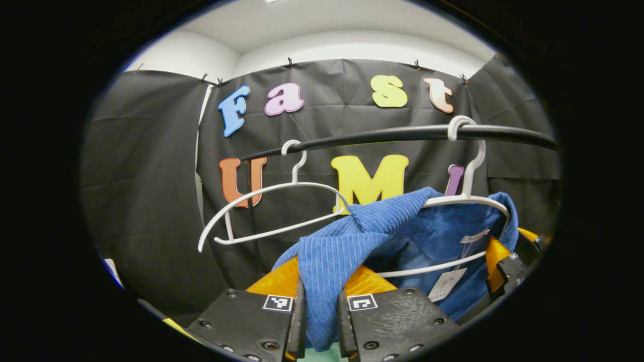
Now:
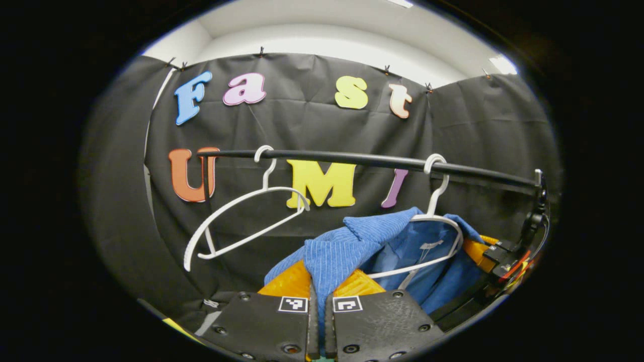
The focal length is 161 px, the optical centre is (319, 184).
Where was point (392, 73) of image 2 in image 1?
[424, 68]
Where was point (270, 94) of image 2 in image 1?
[308, 101]
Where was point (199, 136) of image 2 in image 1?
[248, 146]
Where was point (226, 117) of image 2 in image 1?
[270, 126]
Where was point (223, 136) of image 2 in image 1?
[269, 144]
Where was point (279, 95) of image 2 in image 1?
[318, 101]
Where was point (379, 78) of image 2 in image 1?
[412, 73]
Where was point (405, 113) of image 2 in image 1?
[449, 107]
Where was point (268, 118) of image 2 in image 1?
[310, 125]
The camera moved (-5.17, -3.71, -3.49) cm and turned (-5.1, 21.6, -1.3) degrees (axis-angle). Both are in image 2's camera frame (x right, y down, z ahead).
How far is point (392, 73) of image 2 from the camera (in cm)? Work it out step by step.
In image 1: (424, 68)
Lens distortion: too large to triangulate
Estimated depth ≈ 68.8 cm
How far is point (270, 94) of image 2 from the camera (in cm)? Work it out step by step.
In image 1: (308, 101)
Lens distortion: too large to triangulate
Estimated depth ≈ 58.7 cm
